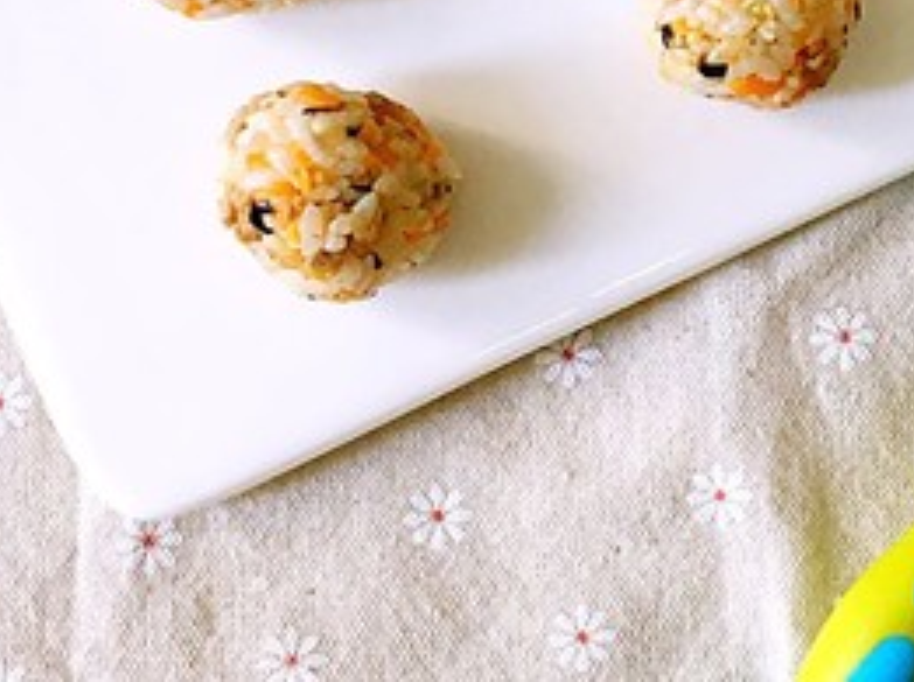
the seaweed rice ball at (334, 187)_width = 36 millimetres
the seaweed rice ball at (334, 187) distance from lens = 534 millimetres
